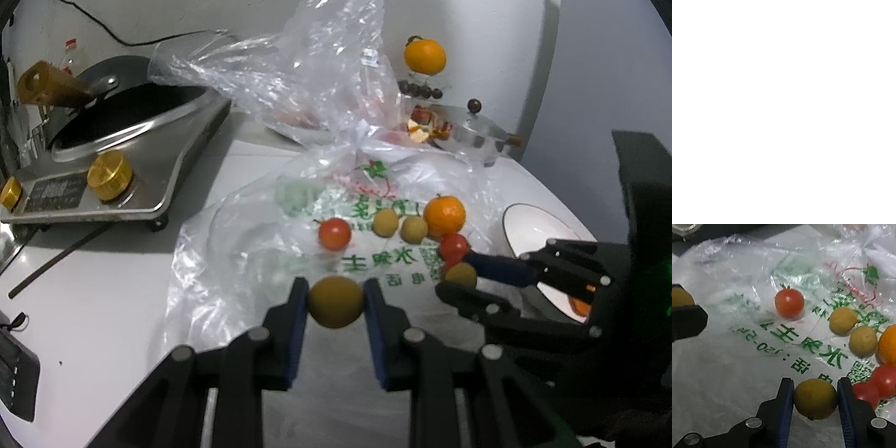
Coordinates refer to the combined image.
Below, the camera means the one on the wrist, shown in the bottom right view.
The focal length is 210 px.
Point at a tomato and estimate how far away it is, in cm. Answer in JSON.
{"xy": [788, 303], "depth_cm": 18.8}
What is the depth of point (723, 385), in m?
0.14
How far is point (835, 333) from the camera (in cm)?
19.6
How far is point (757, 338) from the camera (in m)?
0.18
